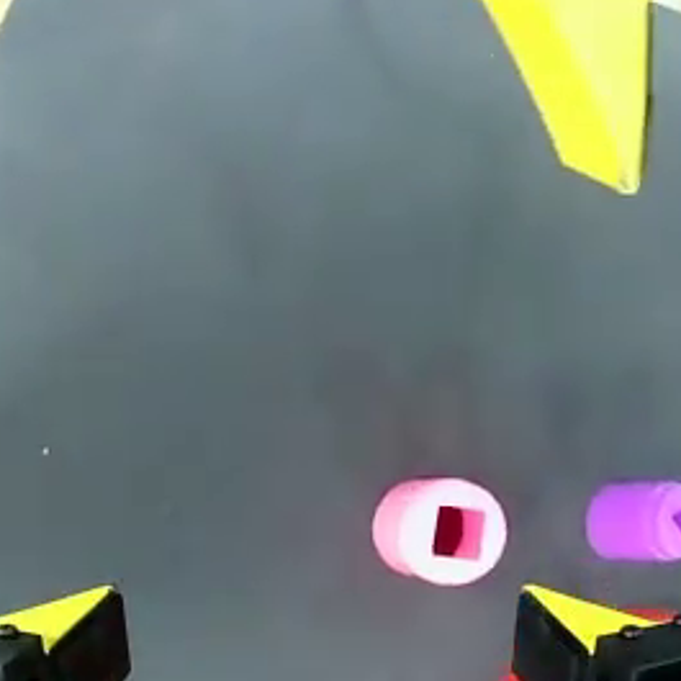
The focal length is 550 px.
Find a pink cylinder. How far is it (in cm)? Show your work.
Location: (463, 525)
Endpoints: (439, 479), (439, 584)
Apparent size = 584 - 479 = 105 px
Physical size ~ 3.5 cm
Depth = focal length * physical size / apparent size = 550 * 3.5 / 105 = 18.3 cm
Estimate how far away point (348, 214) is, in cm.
24.9
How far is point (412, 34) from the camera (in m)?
0.281
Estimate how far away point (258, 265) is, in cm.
24.0
